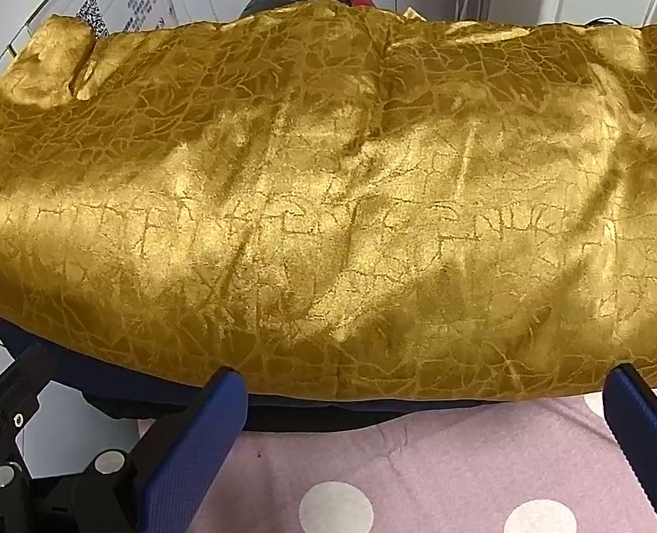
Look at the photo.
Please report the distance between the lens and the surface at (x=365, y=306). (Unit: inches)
About 7.2 inches

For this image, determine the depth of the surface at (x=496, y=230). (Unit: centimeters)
About 17.9 centimeters

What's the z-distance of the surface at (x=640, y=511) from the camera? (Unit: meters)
About 0.311 meters

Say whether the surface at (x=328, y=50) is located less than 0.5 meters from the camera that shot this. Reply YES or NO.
YES

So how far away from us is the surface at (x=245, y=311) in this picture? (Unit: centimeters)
About 18.9 centimeters

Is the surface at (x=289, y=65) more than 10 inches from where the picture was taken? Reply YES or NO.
NO

